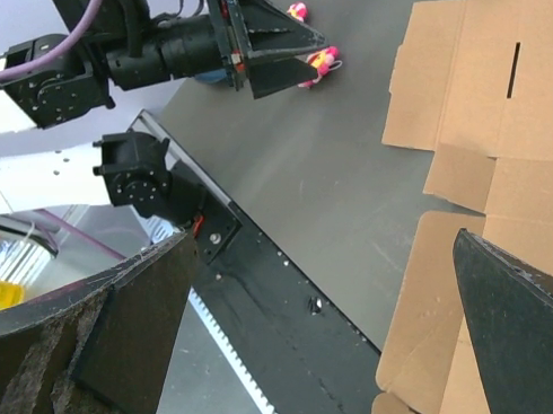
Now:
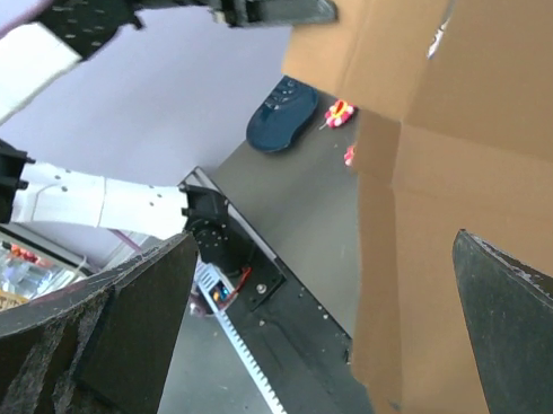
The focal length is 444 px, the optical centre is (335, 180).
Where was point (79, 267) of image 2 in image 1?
[28, 235]
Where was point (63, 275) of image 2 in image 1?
[19, 246]
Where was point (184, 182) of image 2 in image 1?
[132, 128]
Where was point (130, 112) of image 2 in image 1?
hidden
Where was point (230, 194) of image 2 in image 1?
[178, 136]
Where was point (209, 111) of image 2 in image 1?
hidden
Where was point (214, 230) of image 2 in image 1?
[146, 181]
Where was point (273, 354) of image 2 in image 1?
[233, 310]
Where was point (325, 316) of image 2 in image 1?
[286, 262]
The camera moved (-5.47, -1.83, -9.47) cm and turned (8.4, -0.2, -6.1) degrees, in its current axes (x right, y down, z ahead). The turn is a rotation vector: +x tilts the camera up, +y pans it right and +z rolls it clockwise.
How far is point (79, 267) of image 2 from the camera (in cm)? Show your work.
Same point in image 1: (28, 235)
Lens distortion: small
Corrected for the turn = (28, 235) rotated by (-8.4, 0.2, 6.1) degrees = (15, 268)
Parallax in x = 15 - 79 = -64 px
Pixels from centre = 15 - 335 = -320 px
Depth = (focal length * move right - pixels from centre * move ahead) / parallax = (444 * (-5.47) - (-320) * (-9.47)) / (-64) = (-2428.68 - 3030.4) / (-64) = -5459.08 / (-64) = 85.3 cm
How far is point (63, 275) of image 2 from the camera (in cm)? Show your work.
Same point in image 1: (19, 246)
Lens distortion: small
Corrected for the turn = (19, 246) rotated by (-8.4, 0.2, 6.1) degrees = (4, 279)
Parallax in x = 4 - 63 = -59 px
Pixels from centre = 4 - 335 = -331 px
Depth = (focal length * move right - pixels from centre * move ahead) / parallax = (444 * (-5.47) - (-331) * (-9.47)) / (-59) = (-2428.68 - 3134.57) / (-59) = -5563.25 / (-59) = 94.3 cm
